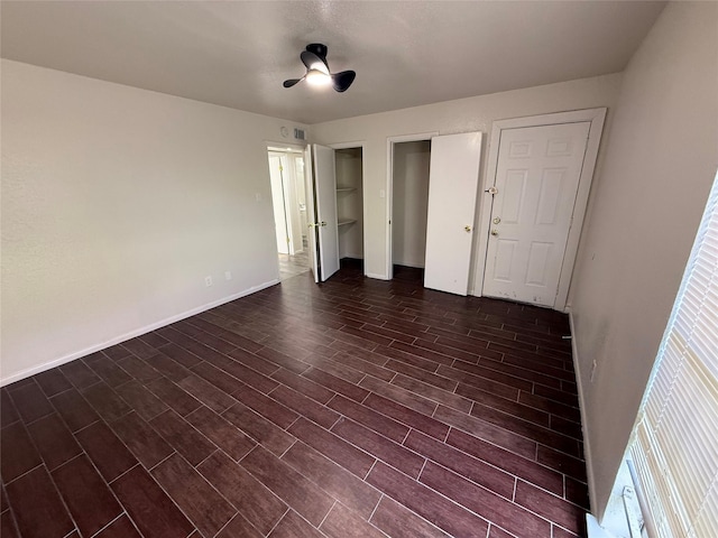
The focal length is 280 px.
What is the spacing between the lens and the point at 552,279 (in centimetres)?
322

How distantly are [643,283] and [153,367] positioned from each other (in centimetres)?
328

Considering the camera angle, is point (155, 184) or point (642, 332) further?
point (155, 184)

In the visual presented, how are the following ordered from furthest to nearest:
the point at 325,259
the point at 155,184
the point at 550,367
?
the point at 325,259 → the point at 155,184 → the point at 550,367

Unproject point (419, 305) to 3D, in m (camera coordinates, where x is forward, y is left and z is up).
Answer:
(3.48, -0.75, -0.45)

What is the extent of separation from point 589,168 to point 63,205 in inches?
190

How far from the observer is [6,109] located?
6.64ft

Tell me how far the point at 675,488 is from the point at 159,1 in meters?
2.94

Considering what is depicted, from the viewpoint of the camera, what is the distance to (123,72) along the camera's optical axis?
2305 mm

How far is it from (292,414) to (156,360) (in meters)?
1.49

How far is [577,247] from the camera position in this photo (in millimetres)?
3025

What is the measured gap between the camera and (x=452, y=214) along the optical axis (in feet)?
11.8

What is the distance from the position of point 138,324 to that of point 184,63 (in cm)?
248

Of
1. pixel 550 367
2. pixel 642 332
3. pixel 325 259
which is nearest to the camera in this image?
pixel 642 332

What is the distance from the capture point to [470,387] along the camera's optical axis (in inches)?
81.0

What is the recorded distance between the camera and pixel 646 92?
66.2 inches

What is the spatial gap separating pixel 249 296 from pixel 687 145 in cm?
404

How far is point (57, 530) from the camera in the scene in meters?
1.26

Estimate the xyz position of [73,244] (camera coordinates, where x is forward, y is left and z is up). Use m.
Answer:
(2.42, 2.47, 0.21)

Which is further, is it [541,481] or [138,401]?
[138,401]

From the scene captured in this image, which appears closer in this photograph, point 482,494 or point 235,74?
point 482,494

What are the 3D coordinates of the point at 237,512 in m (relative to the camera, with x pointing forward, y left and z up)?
(1.30, 0.57, -1.13)

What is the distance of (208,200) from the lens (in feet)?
10.9
